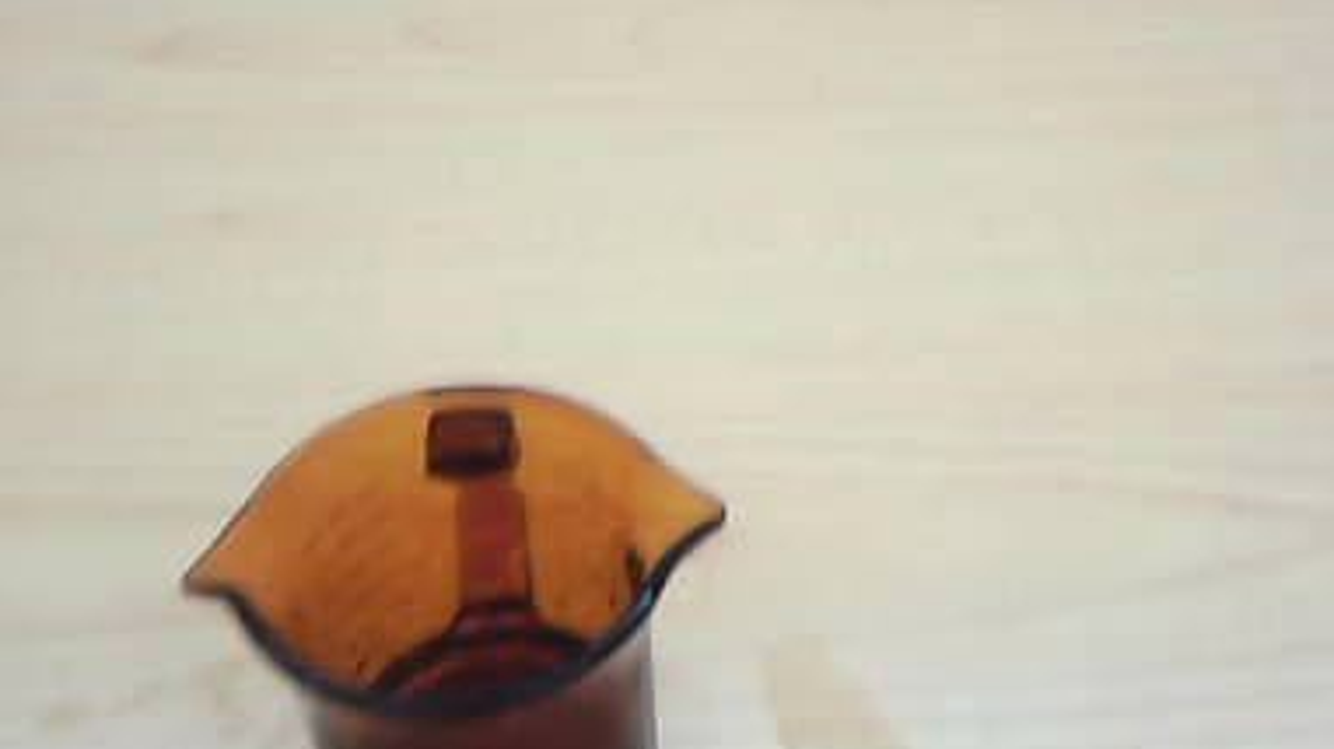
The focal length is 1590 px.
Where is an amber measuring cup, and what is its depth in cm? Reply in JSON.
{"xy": [460, 558], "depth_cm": 24.4}
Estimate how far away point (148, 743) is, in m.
0.263
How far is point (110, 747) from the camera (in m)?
0.263
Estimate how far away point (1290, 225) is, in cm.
35.4
